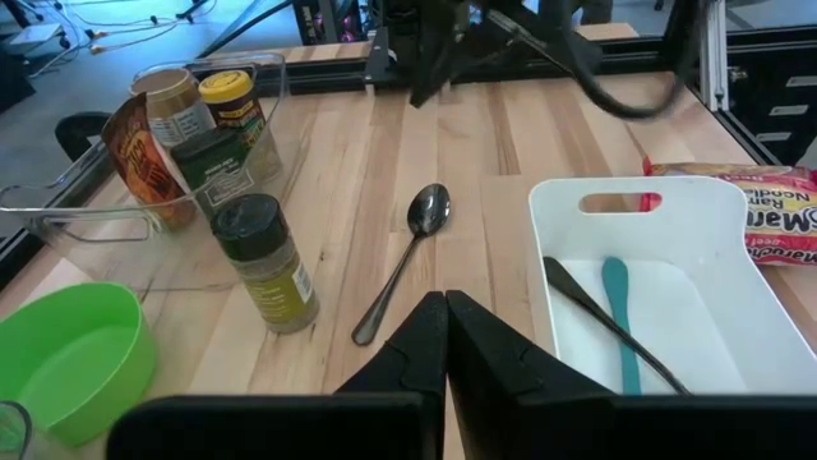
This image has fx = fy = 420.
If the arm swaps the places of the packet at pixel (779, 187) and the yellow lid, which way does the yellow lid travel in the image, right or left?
Right
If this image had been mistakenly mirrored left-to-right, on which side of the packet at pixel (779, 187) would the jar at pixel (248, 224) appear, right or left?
Right
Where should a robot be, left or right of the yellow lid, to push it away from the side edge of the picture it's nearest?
Left
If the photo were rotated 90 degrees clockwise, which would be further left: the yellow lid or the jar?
The jar
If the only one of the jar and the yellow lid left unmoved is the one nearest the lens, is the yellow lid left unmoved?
No
